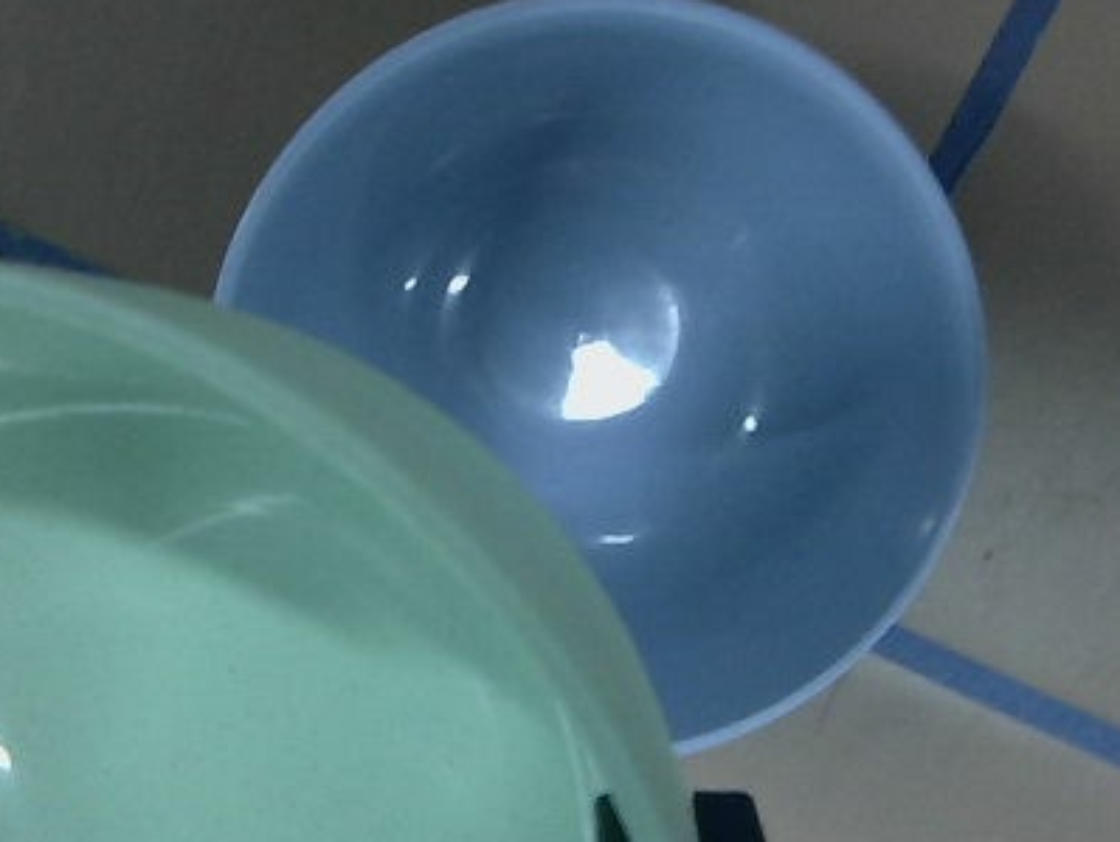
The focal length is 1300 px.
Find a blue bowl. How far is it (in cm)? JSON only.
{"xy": [606, 218], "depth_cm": 30.3}
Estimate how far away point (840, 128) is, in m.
0.249
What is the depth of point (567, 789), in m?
0.167
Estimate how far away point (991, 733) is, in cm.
35.1
